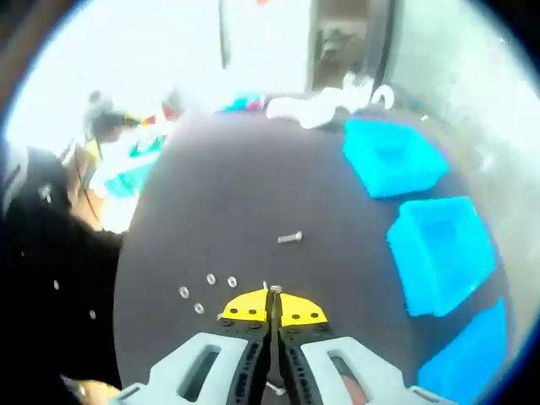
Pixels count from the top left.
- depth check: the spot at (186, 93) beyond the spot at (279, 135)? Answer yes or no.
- yes
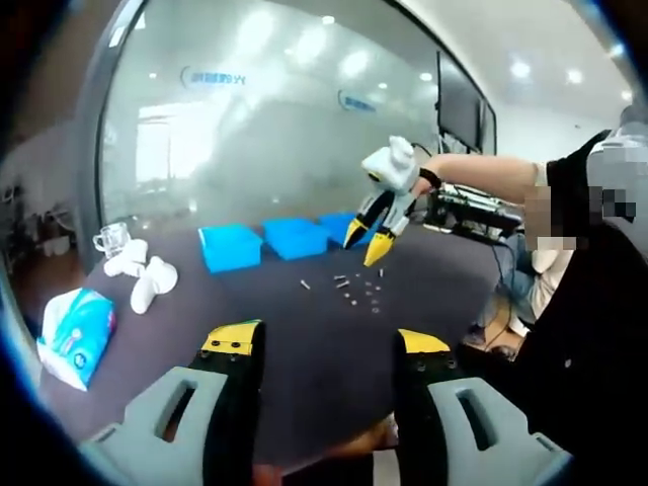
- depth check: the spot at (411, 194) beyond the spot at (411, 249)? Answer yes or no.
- no
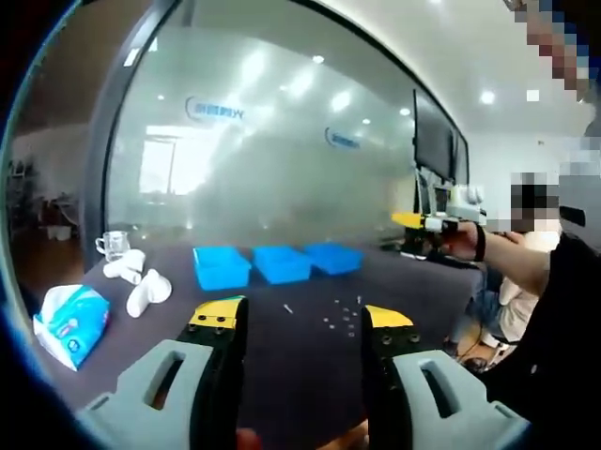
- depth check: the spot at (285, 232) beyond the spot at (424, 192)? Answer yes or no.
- no
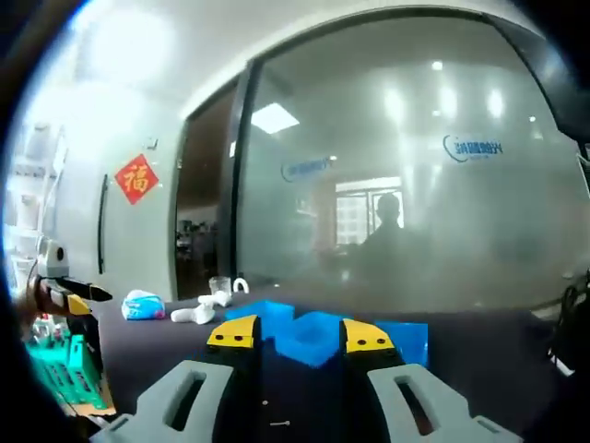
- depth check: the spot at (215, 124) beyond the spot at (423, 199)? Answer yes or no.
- yes
